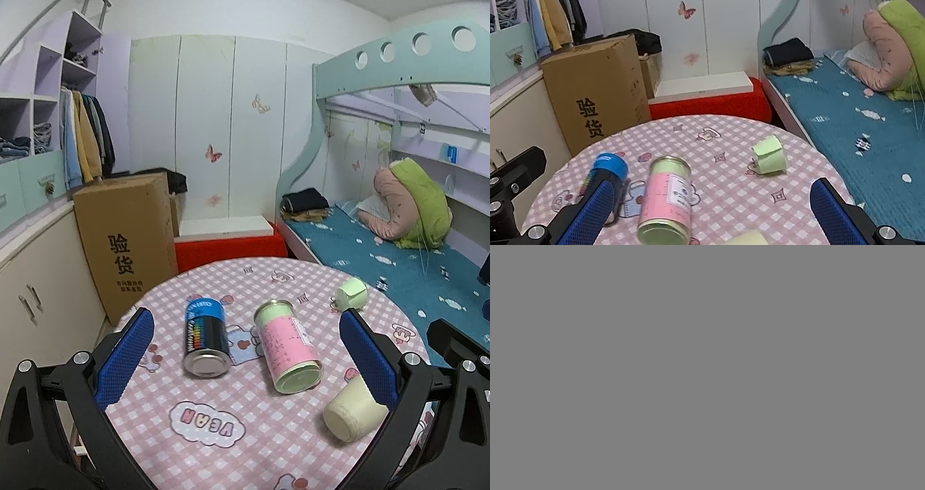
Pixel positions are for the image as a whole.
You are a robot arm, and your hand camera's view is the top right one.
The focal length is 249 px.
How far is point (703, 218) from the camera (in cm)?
34.2
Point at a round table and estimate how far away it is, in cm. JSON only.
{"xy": [743, 198], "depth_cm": 36.9}
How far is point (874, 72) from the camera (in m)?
1.269
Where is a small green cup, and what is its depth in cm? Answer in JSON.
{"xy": [769, 154], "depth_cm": 38.4}
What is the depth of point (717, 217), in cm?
34.1
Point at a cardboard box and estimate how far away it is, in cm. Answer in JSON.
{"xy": [597, 91], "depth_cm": 109.7}
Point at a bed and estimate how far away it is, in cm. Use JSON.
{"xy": [914, 148], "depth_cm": 76.8}
